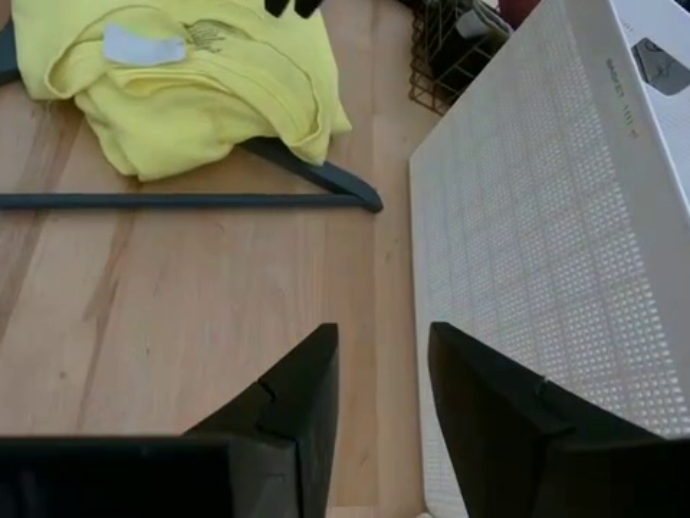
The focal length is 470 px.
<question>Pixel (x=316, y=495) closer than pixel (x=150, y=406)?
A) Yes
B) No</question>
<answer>A</answer>
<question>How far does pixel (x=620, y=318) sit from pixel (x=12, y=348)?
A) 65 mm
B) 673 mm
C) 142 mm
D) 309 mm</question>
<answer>D</answer>
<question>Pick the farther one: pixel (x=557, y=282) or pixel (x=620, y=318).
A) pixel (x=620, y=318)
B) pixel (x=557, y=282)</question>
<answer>B</answer>
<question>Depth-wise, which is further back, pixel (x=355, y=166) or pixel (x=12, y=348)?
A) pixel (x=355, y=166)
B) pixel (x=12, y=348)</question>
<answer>A</answer>
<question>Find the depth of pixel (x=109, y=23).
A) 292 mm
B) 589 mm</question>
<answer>A</answer>
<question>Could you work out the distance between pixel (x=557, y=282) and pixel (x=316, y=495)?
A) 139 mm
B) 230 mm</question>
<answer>B</answer>
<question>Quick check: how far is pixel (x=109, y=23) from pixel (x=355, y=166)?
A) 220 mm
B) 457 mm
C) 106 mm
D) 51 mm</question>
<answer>A</answer>
